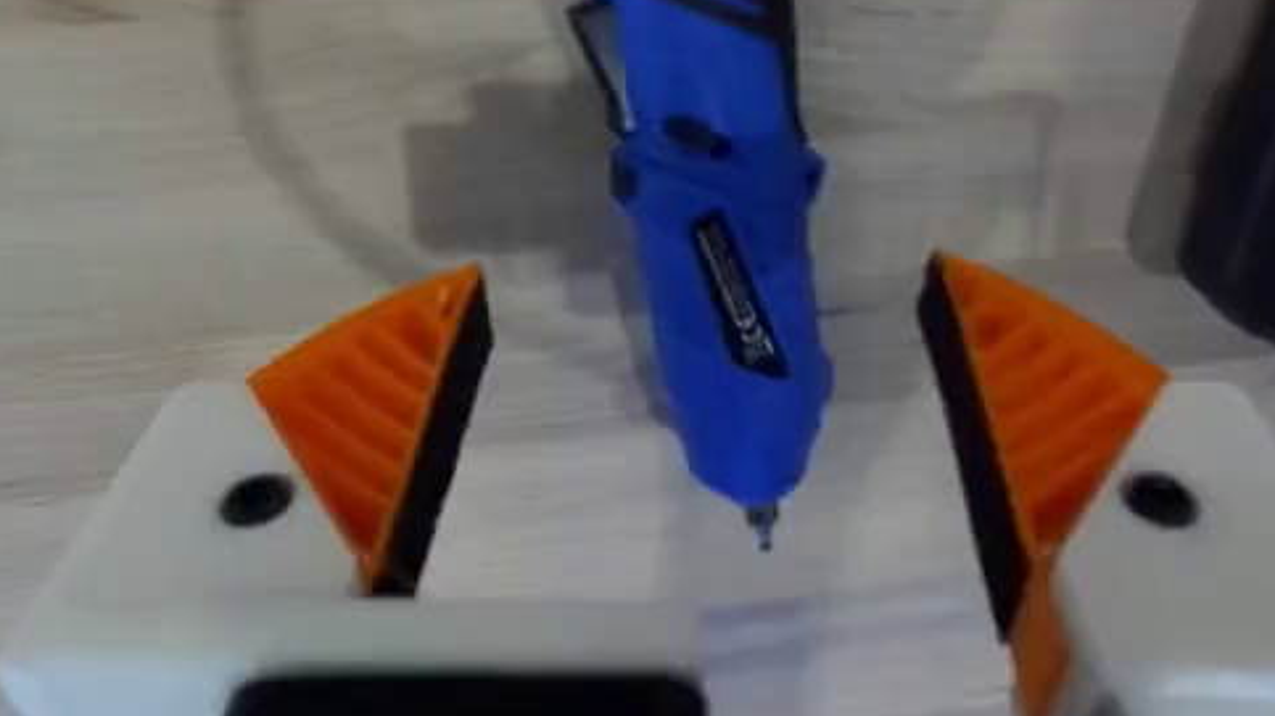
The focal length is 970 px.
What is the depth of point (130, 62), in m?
0.255
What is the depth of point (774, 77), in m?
0.244
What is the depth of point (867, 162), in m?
0.294
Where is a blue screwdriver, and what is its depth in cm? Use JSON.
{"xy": [682, 19], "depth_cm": 23.4}
